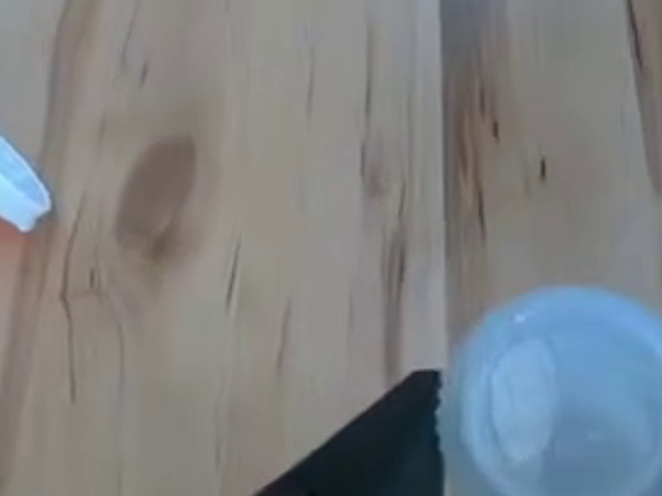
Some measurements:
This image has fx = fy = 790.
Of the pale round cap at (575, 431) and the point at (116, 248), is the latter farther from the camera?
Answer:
yep
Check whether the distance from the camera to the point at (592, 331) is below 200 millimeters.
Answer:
yep
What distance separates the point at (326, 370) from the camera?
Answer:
165 millimeters
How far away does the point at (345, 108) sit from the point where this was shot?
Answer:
190 millimeters
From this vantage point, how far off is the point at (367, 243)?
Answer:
174 millimeters
